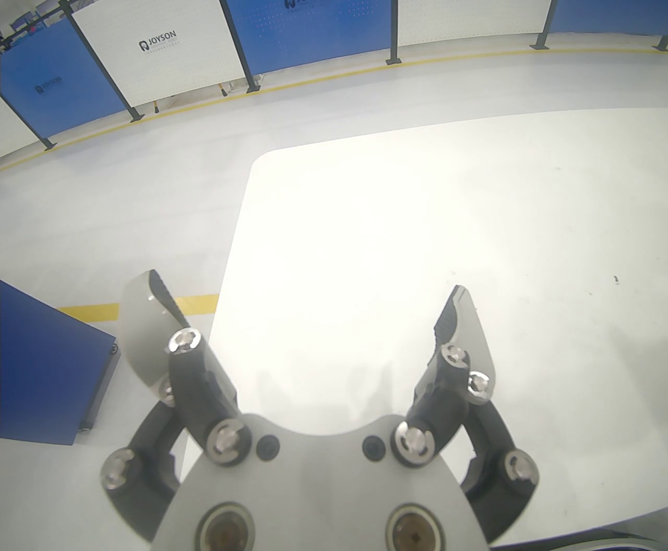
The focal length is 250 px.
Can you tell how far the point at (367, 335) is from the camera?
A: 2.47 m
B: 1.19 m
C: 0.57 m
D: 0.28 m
D
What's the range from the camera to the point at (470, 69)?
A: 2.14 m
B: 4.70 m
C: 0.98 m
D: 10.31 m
A
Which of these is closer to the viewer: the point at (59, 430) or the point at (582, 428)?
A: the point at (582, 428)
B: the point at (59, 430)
A
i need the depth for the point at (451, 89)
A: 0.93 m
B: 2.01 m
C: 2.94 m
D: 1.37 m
B
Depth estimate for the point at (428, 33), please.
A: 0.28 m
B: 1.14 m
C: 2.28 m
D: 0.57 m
C
